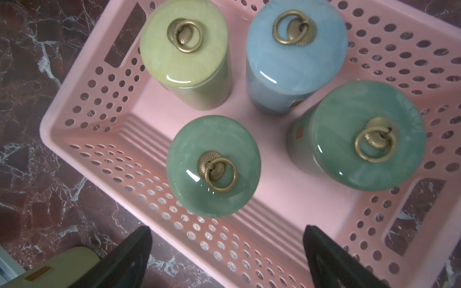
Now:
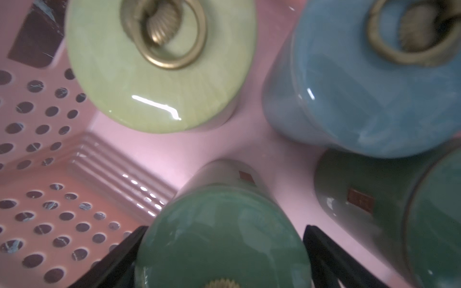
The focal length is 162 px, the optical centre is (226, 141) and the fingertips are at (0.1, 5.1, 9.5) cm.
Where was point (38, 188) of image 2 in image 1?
[102, 144]
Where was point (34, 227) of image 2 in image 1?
[101, 169]
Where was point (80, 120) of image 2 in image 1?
[128, 104]
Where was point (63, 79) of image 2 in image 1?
[124, 75]
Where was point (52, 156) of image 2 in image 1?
[110, 126]
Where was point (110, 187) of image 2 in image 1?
[142, 151]
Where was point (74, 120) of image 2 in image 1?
[125, 103]
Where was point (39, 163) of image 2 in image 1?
[103, 129]
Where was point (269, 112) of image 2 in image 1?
[249, 93]
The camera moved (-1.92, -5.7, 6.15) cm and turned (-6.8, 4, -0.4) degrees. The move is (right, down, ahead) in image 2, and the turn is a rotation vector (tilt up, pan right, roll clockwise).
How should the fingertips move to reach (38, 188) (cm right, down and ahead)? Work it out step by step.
Same point in image 1: (102, 144)
Lens distortion: small
With the camera's turn undone = (102, 144) rotated by (6.8, -4, 0.4) degrees = (82, 123)
Disparity in y = 123 − 188 = -65 px
Pixels from centre = 123 − 141 = -18 px
Depth = (focal length × move down − pixels from centre × move ahead) / disparity = (162 × (-5.7) − (-18) × 6.15) / (-65) = (-923.4 − (-110.7)) / (-65) = -812.7 / (-65) = 12.5 cm
Right of the camera ≈ -14.5 cm
Down from the camera ≈ 3.4 cm
Offset = (right, down, depth) − fingertips = (-14.5, 3.4, 12.5) − (0.1, 5.1, 9.5) = (-14.6, -1.7, 3.0) cm
Between the fingers? no
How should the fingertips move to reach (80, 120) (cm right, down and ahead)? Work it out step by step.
Same point in image 1: (128, 104)
Lens distortion: small
With the camera's turn undone = (128, 104) rotated by (6.8, -4, 0.4) degrees = (108, 80)
Disparity in y = 80 − 120 = -40 px
Pixels from centre = 80 − 141 = -61 px
Depth = (focal length × move down − pixels from centre × move ahead) / disparity = (162 × (-5.7) − (-61) × 6.15) / (-40) = (-923.4 − (-375.15)) / (-40) = -548.25 / (-40) = 13.7 cm
Right of the camera = (x − centre x) × depth / focal length = (80 − 226) × 13.7 / 162 = -12.3 cm
Down from the camera = (y − centre y) × depth / focal length = (120 − 141) × 13.7 / 162 = -1.8 cm
Offset = (right, down, depth) − fingertips = (-12.3, -1.8, 13.7) − (0.1, 5.1, 9.5) = (-12.4, -6.9, 4.2) cm
Between the fingers? no
